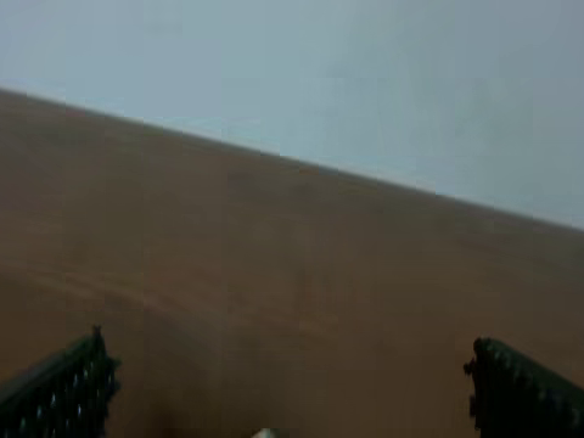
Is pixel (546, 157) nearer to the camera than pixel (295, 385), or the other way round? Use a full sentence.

Comparing pixel (295, 385) with pixel (546, 157), the nearer to the camera is pixel (295, 385).

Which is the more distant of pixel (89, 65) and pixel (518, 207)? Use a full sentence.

Of the pair pixel (89, 65) and pixel (518, 207), the one farther out is pixel (518, 207).

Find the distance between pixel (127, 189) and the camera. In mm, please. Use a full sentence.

The distance between the camera and pixel (127, 189) comes out to 459 millimetres.

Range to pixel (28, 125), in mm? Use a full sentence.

In camera coordinates, pixel (28, 125) has a depth of 531 millimetres.

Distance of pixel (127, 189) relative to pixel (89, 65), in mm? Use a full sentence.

In the real scene, pixel (89, 65) and pixel (127, 189) are separated by 215 millimetres, point to point.

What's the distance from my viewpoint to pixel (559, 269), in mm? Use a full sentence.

The scene depth at pixel (559, 269) is 572 millimetres.

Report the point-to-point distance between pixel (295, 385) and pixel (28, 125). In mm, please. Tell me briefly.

Straight-line distance, pixel (295, 385) to pixel (28, 125): 493 millimetres.

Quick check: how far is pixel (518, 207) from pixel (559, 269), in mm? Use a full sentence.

A straight line from pixel (518, 207) to pixel (559, 269) would be 131 millimetres long.

